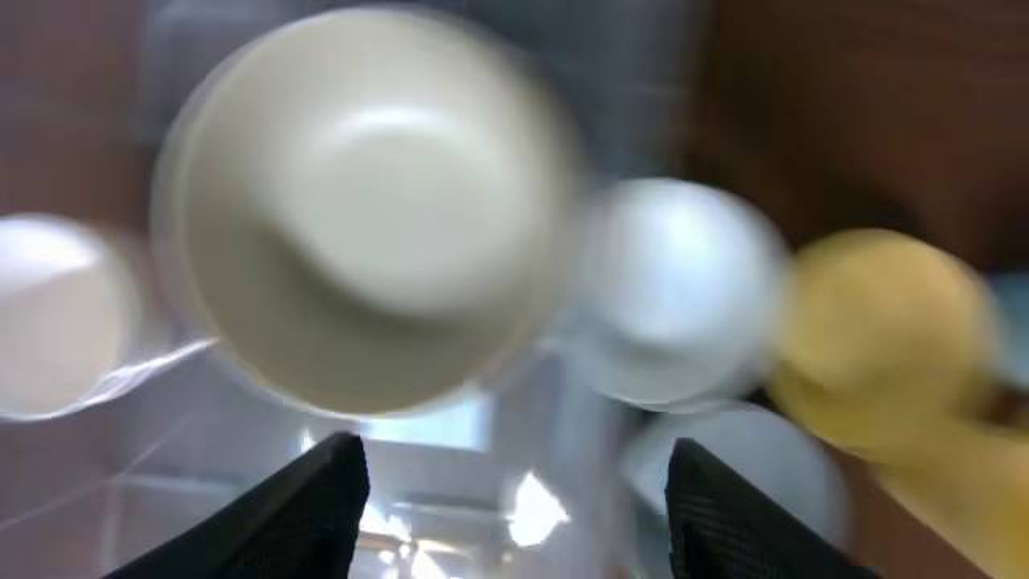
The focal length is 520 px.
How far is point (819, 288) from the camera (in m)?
0.326
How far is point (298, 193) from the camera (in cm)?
27.6
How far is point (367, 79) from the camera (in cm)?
24.7
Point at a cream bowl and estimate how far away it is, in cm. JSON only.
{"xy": [362, 203], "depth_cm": 28.2}
